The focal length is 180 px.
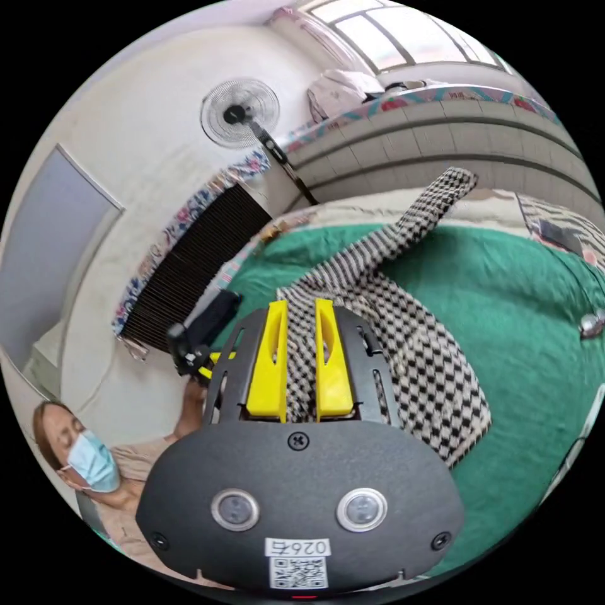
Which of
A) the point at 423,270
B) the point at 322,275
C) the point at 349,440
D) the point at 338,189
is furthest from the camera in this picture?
the point at 338,189

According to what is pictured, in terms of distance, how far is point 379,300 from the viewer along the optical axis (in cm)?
35.6

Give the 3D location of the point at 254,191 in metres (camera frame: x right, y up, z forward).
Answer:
(-0.395, 0.921, 1.207)

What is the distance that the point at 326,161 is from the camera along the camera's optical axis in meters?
1.108

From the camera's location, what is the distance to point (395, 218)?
1.569 ft

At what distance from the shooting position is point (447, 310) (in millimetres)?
275

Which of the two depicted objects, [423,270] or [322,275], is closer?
[423,270]

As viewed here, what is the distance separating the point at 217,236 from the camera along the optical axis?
1.109 metres

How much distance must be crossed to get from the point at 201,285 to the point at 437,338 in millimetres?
1316

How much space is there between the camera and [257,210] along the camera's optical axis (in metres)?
1.222

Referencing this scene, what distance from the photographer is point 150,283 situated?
2.955 feet

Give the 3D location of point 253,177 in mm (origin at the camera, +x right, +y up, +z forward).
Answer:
(-401, 1025, 1145)

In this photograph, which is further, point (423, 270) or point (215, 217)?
point (215, 217)

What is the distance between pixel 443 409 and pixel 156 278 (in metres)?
1.427

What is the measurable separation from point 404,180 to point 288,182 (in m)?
0.992

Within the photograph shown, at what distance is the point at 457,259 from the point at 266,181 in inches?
59.27

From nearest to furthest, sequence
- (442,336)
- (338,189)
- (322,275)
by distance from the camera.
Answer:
(442,336) → (322,275) → (338,189)

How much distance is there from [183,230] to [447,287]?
135.8cm

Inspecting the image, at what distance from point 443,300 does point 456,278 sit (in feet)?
0.207

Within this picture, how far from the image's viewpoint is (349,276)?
1.410ft

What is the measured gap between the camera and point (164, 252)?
914 mm

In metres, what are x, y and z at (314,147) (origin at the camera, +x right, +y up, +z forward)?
(0.082, 1.228, 1.036)

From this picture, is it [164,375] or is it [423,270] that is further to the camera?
[164,375]
